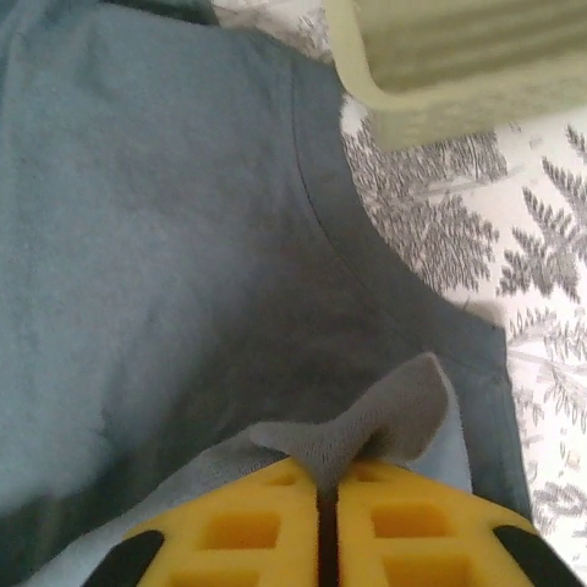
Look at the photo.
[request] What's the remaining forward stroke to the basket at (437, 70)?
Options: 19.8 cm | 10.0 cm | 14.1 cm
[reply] 19.8 cm
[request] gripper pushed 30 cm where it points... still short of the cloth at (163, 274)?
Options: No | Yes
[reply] No
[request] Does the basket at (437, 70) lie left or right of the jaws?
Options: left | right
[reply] right
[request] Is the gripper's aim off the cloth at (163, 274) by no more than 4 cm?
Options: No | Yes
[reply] No
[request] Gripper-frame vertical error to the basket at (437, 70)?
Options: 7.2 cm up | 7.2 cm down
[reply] 7.2 cm up
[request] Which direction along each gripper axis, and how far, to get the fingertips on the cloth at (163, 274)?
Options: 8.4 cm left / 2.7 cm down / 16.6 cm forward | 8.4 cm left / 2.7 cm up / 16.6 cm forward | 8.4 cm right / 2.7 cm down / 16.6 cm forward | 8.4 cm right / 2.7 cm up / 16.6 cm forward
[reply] 8.4 cm left / 2.7 cm down / 16.6 cm forward
